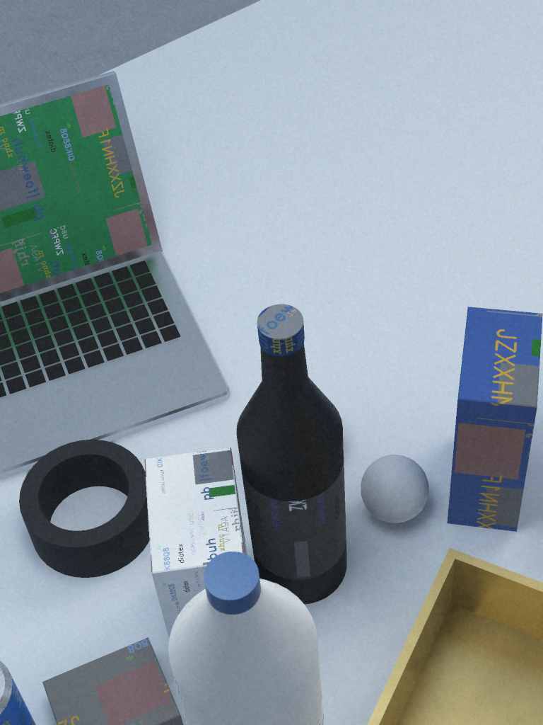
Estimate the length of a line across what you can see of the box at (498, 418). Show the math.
Actual size: about 5.7 cm
Edge pixels: (456, 415), (534, 422)
Size in pixels = sqrt((534 - 456)^2 + (422 - 415)^2) = 78 px
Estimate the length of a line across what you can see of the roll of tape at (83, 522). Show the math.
Actual size: about 11.6 cm
Edge pixels: (79, 441), (87, 577)
Size in pixels = sqrt((87 - 79)^2 + (577 - 441)^2) = 136 px
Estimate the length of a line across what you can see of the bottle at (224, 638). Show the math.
Actual size: about 8.6 cm
Edge pixels: (170, 638), (317, 638)
Size in pixels = 317 - 170 = 147 px
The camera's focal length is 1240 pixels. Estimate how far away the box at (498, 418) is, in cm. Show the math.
Depth = focal length * actual size / size in pixels = 1240 * 5.7 / 78 = 90.6 cm
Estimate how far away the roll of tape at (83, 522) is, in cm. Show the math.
Depth = focal length * actual size / size in pixels = 1240 * 11.6 / 136 = 105.8 cm
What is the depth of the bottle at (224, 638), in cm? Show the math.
Depth = focal length * actual size / size in pixels = 1240 * 8.6 / 147 = 72.5 cm
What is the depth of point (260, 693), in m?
0.695
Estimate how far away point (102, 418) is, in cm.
112.2
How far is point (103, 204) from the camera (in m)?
1.215
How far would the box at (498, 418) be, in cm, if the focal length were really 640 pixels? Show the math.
Depth = focal length * actual size / size in pixels = 640 * 5.7 / 78 = 46.8 cm
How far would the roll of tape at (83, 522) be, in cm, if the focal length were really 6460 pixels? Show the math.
Depth = focal length * actual size / size in pixels = 6460 * 11.6 / 136 = 551.0 cm
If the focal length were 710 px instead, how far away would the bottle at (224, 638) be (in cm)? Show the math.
Depth = focal length * actual size / size in pixels = 710 * 8.6 / 147 = 41.5 cm
